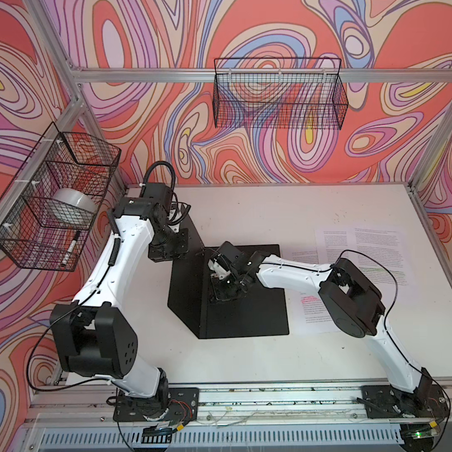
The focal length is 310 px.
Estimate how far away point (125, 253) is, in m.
0.50
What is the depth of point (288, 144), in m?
1.15
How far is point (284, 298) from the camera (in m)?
0.93
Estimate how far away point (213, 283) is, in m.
0.83
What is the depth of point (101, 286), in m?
0.46
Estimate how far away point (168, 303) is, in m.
0.67
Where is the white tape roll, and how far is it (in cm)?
(76, 198), 75.2 cm
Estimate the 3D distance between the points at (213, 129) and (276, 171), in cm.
31.1
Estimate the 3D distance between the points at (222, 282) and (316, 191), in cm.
58.7
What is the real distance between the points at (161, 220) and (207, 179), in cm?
66.9
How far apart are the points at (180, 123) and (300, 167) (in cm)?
48.9
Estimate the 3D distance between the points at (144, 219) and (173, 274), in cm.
21.0
